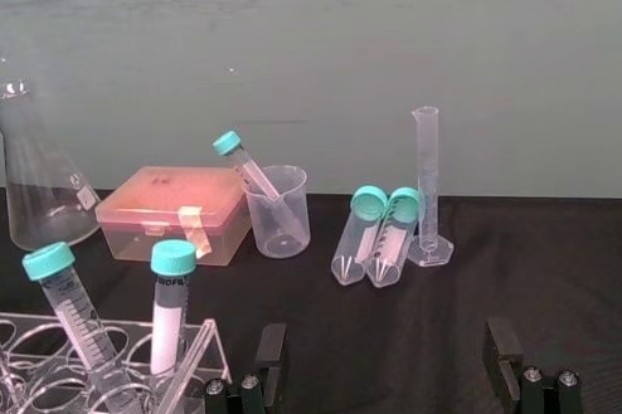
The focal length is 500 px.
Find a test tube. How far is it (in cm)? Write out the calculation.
Location: (368, 205)
Edge pixels: (342, 230), (374, 241)
Size in pixels = √((374 - 342)² + (241 - 230)²) = 34 px
True size ≈ 3.1 cm
Distance from the camera = focal length × true size / size in pixels = 500 × 3.1 / 34 = 45.6 cm
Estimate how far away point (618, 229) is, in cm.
43.9
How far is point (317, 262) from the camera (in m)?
0.433
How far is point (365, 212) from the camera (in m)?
0.469
